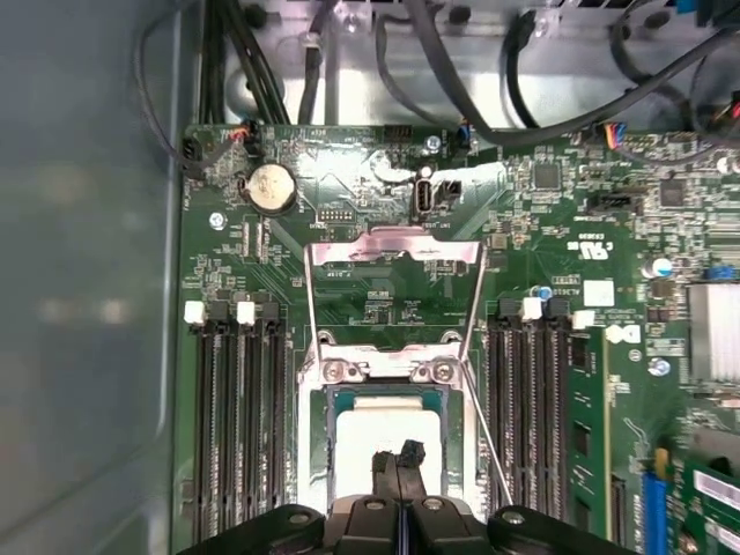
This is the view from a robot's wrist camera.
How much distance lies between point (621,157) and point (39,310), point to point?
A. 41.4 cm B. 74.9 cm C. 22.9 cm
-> C. 22.9 cm
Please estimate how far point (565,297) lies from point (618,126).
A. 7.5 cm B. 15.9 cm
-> A. 7.5 cm
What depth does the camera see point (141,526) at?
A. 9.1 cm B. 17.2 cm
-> B. 17.2 cm
